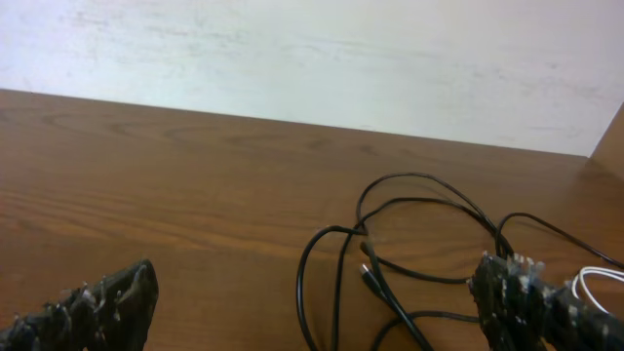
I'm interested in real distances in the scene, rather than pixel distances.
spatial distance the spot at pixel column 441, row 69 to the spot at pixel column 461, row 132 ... 13.0 cm.
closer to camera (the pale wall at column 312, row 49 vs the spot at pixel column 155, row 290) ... The spot at pixel column 155, row 290.
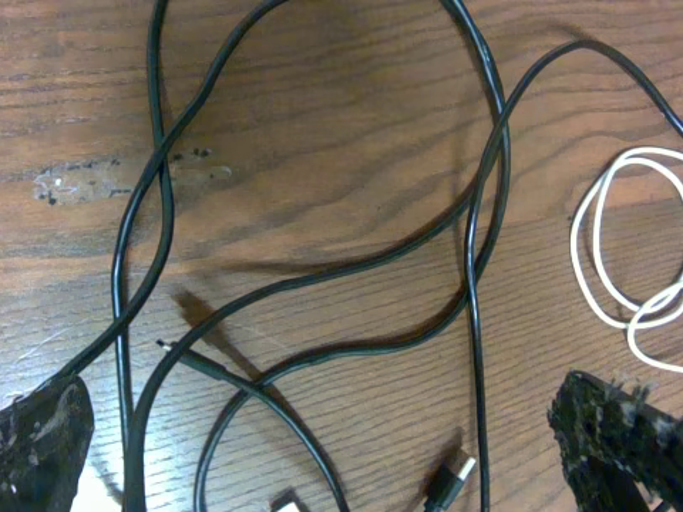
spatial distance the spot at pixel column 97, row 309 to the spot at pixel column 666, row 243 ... 31.9 cm.
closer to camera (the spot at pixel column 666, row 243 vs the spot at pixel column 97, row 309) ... The spot at pixel column 97, row 309.
